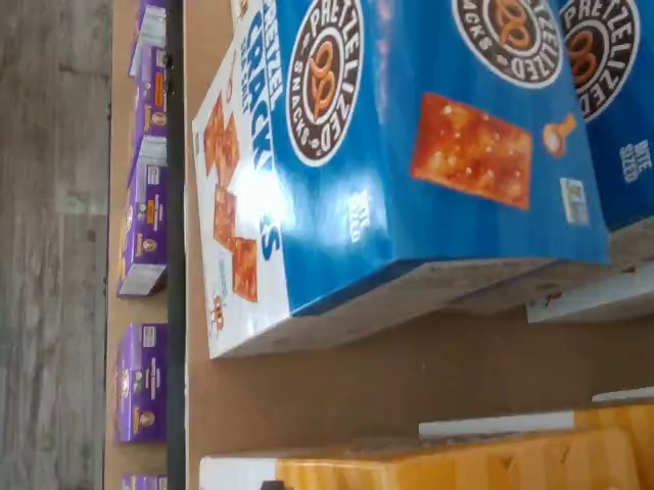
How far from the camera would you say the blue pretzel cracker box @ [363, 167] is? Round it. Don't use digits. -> Seventeen centimetres
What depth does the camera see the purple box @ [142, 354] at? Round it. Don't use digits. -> Seventy-six centimetres
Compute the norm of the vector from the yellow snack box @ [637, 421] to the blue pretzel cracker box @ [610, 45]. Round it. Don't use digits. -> Fourteen centimetres
